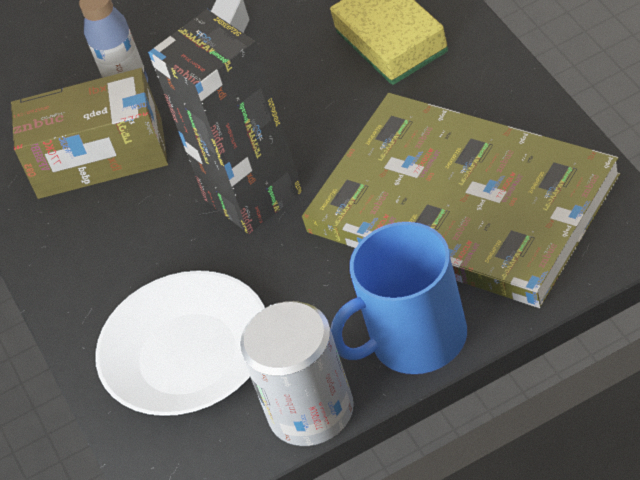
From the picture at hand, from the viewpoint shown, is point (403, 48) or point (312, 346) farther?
point (403, 48)

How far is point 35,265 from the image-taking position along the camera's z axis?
5.886 feet

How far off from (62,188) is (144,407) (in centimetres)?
30.1

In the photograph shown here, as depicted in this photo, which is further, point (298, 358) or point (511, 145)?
point (511, 145)

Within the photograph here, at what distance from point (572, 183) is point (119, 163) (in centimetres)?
43.8

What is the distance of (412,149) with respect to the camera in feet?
5.772

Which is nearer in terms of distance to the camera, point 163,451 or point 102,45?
point 163,451

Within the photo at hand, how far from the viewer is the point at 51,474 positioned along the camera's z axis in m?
2.795

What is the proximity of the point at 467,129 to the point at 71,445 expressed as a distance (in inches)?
48.85

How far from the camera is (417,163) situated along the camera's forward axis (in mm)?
1747

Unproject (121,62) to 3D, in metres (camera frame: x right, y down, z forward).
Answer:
(-0.195, -0.174, 1.878)

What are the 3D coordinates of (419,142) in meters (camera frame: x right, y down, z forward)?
(0.092, -0.090, 1.763)

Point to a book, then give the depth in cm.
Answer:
[468, 193], 171.1 cm

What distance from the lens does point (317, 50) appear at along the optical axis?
190.2cm

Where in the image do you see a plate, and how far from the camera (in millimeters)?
(177,343), 1693 millimeters

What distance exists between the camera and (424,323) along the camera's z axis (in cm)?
157.4

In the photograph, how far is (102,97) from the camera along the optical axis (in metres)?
1.815

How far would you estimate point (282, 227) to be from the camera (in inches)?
69.35

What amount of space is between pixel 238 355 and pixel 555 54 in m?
1.587
